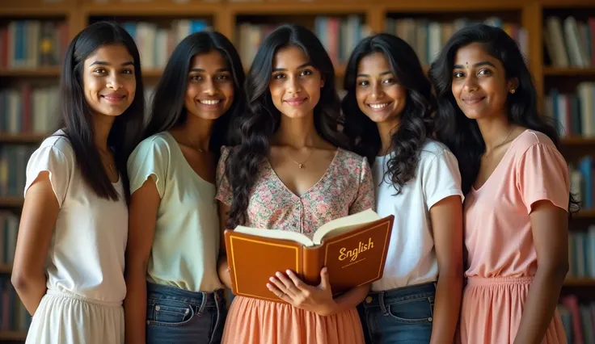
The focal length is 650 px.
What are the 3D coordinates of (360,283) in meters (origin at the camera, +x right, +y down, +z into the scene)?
(0.19, 0.33, 1.94)

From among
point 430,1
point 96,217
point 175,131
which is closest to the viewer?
point 96,217

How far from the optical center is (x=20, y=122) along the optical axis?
13.0ft

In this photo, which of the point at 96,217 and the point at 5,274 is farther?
the point at 5,274

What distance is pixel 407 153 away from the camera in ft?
7.02

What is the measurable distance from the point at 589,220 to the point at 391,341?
98.2 inches

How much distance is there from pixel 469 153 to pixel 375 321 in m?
0.65

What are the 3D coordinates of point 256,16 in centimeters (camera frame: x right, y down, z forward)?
(-26, -98, 407)

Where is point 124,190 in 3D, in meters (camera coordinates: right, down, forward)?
(-0.54, 0.06, 2.02)

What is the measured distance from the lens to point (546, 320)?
1868mm

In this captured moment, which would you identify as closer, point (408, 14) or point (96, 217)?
point (96, 217)

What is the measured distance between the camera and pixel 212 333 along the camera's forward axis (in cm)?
211

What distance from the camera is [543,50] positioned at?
13.0 feet

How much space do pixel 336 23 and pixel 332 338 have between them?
7.87 feet

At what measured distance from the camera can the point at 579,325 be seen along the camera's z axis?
149 inches

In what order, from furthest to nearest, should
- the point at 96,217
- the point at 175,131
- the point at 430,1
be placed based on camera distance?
1. the point at 430,1
2. the point at 175,131
3. the point at 96,217

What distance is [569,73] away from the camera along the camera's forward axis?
387 cm

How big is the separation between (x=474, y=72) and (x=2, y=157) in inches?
118

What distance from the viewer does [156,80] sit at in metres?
4.08

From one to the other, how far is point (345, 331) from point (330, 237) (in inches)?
17.7

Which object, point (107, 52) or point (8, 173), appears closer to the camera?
point (107, 52)

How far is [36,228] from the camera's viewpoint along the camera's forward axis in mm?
1810

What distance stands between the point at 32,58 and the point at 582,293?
12.0ft
